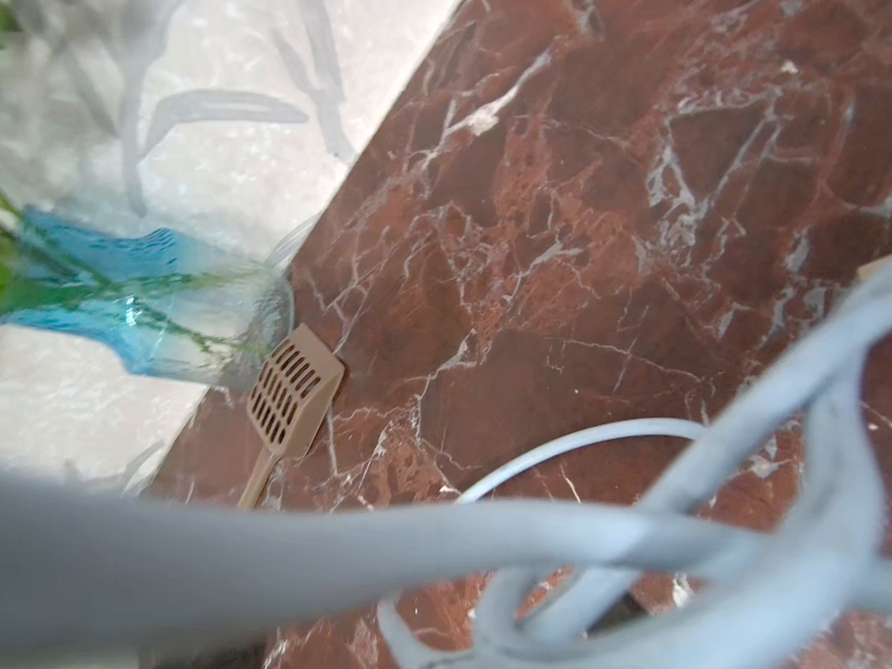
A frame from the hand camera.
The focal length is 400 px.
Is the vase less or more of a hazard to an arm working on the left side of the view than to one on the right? more
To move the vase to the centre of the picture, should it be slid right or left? right
